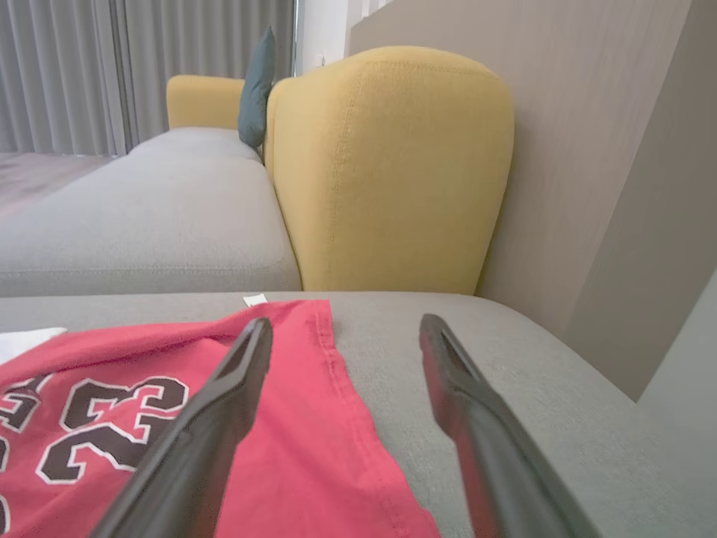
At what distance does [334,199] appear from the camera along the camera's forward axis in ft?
1.833

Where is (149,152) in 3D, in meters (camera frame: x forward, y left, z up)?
(1.400, 0.796, 0.443)

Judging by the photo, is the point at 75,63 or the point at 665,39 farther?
the point at 75,63

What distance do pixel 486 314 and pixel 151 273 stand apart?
50.5 cm

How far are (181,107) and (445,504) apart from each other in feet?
9.477

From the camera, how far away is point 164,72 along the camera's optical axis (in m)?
3.096

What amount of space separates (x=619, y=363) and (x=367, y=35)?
1363 millimetres

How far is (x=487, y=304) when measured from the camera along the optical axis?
21.21 inches

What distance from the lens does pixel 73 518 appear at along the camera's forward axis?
0.543 feet

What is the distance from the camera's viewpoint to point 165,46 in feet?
9.945

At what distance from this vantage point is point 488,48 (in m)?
0.711

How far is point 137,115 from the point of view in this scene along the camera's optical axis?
315.1 centimetres

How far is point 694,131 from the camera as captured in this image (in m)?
0.448

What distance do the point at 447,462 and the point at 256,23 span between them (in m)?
3.730

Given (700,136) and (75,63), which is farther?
(75,63)

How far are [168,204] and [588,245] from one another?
755 mm

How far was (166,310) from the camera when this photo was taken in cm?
38.5

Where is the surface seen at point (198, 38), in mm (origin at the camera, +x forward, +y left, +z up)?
(3072, 1313, 1886)

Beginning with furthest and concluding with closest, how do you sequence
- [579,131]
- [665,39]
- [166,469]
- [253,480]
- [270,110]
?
[270,110] > [579,131] > [665,39] > [253,480] > [166,469]

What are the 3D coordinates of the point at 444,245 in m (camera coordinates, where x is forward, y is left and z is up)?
(0.612, -0.140, 0.037)

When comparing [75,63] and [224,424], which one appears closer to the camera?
[224,424]

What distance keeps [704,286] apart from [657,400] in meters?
0.201

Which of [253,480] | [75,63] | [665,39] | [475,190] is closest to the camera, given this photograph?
[253,480]
